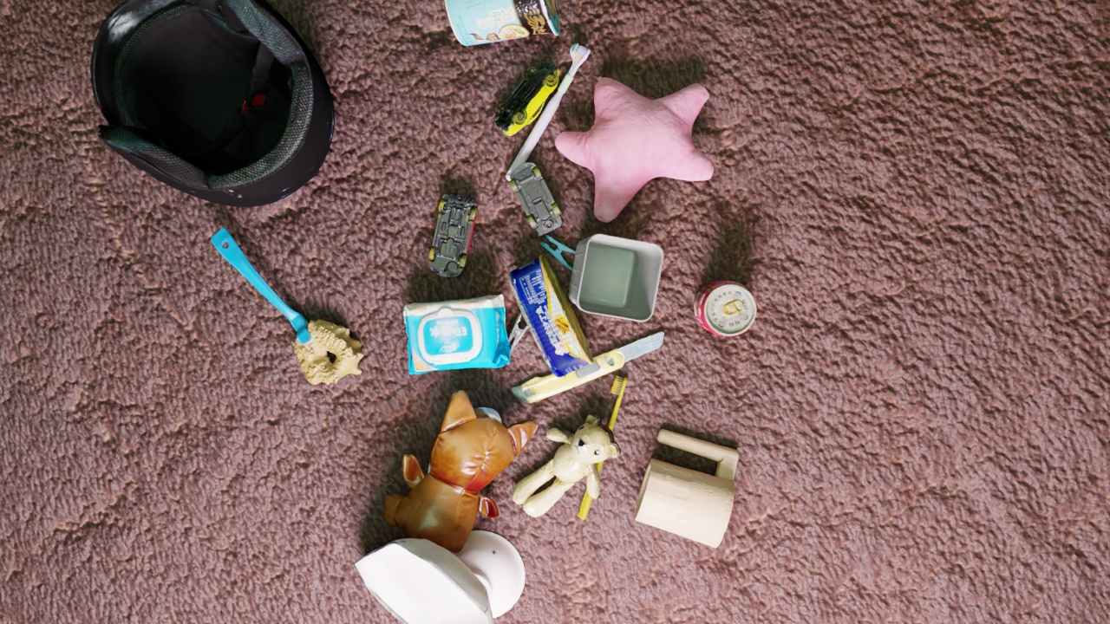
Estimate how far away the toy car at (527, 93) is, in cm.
98.8
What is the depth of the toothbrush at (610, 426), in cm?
101.5
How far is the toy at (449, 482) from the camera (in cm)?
98.4
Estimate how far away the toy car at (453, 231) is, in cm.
100.8
